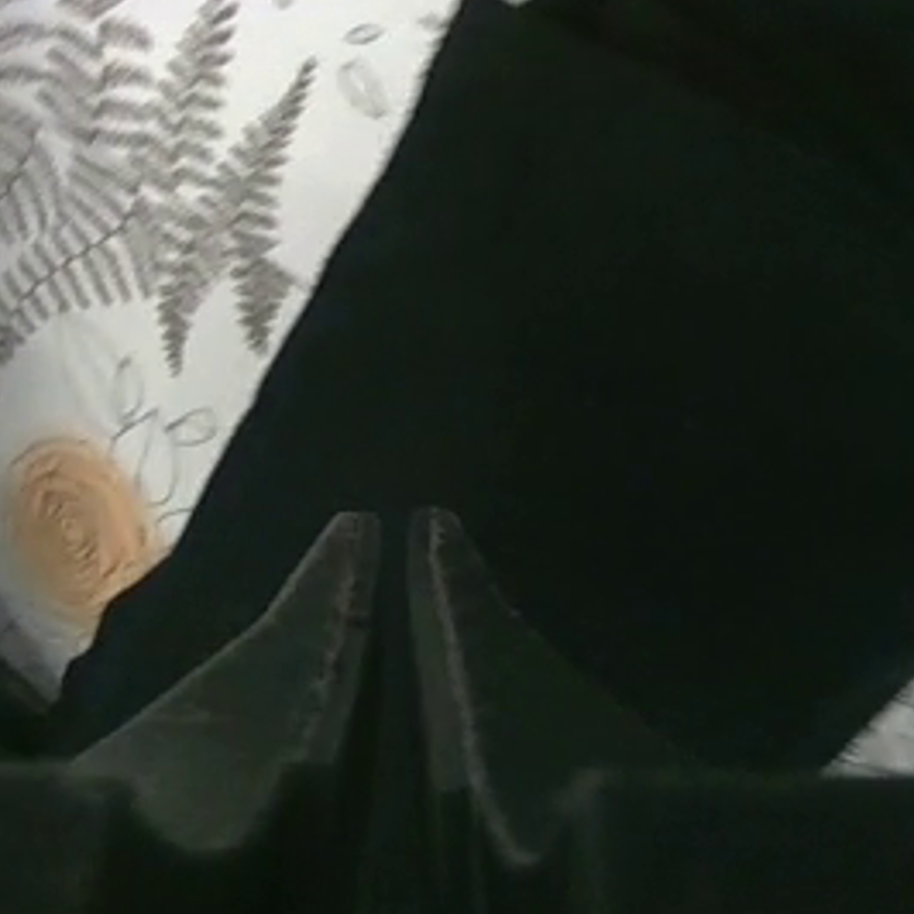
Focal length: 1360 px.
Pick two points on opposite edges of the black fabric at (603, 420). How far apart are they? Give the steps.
Actual span ~ 10.3 cm
Endpoints: (399, 143), (842, 744)
Span in the image = sqrt((842 - 399)**2 + (744 - 143)**2) = 747 px
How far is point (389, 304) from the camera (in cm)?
19.7
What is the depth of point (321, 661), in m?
0.10
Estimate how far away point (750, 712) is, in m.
0.18
